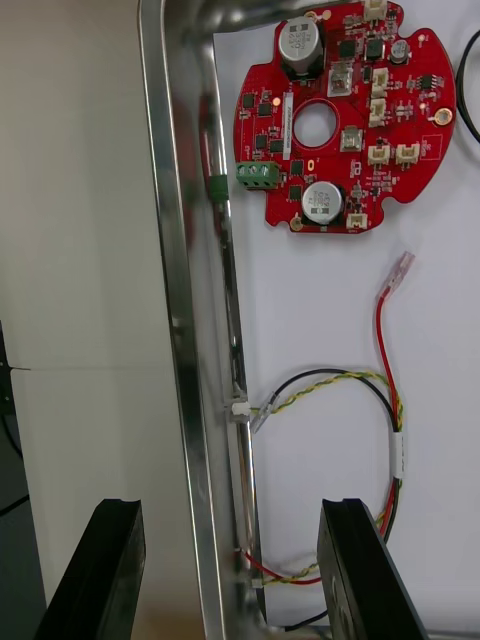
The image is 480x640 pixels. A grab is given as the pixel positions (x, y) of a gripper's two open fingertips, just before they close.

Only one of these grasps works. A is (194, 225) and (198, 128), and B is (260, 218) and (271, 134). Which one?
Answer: B

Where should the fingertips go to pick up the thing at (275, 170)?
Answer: [[257, 214], [262, 139]]

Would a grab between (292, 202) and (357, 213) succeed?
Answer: Yes

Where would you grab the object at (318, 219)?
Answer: [[291, 236], [361, 171]]

